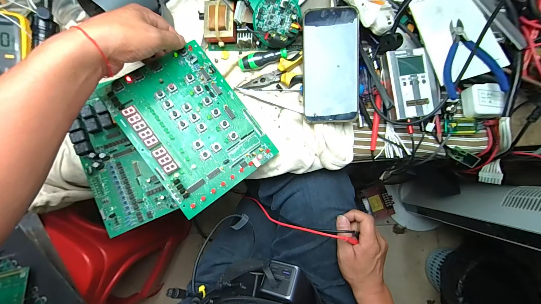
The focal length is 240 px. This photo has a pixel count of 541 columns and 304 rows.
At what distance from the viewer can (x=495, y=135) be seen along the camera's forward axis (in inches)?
13.76

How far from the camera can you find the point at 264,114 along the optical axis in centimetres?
38.3

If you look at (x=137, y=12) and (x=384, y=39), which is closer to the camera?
(x=137, y=12)

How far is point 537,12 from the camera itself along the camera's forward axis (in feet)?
1.015

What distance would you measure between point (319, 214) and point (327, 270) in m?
0.105

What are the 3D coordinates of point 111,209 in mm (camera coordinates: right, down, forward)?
(-233, 85, 350)

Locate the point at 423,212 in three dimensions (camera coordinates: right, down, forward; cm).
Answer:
(57.6, 22.9, 89.8)

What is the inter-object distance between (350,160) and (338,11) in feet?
0.716

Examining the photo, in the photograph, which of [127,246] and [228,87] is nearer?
[228,87]

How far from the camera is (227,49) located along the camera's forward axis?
397mm

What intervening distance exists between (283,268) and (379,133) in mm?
256

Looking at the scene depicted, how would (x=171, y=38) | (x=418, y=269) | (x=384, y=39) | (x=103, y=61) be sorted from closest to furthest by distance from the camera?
(x=103, y=61)
(x=171, y=38)
(x=384, y=39)
(x=418, y=269)

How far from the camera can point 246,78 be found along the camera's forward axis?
1.283ft

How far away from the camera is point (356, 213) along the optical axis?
391mm

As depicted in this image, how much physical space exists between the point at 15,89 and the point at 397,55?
44.2cm

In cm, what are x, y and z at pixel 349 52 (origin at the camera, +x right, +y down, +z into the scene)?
(11.3, -14.2, 33.9)

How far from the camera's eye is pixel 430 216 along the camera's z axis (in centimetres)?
86.2

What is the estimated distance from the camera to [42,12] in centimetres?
34.3

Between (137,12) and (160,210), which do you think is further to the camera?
(160,210)

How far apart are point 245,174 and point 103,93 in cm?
22.0

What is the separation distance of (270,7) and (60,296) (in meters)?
0.705

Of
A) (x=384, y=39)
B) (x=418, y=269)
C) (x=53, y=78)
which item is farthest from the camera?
(x=418, y=269)

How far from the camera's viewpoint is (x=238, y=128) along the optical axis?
35.6 centimetres
